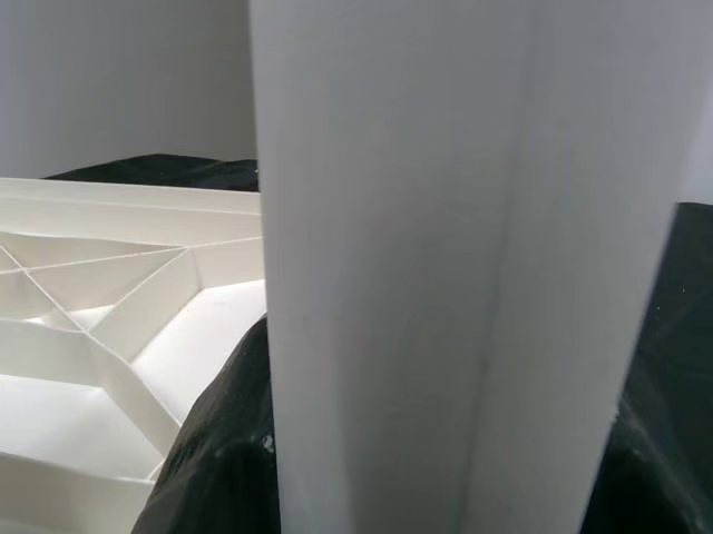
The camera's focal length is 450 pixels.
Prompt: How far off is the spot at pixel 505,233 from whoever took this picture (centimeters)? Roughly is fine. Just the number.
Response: 5

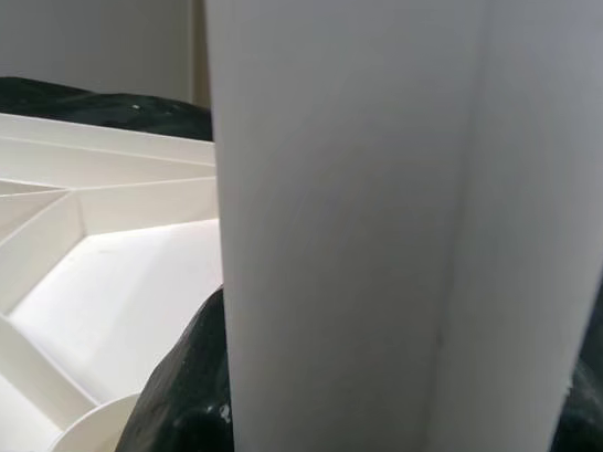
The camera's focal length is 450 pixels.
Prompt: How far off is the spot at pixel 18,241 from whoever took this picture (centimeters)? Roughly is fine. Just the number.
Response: 21

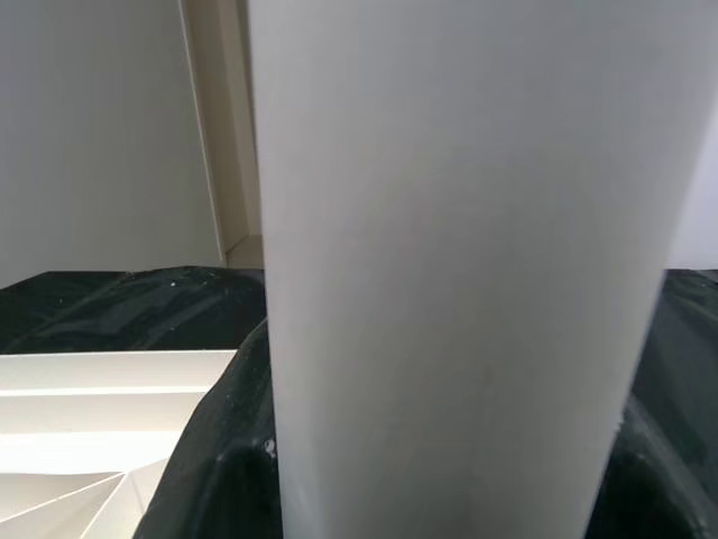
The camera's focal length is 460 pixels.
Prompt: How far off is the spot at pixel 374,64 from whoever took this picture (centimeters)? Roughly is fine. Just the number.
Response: 4

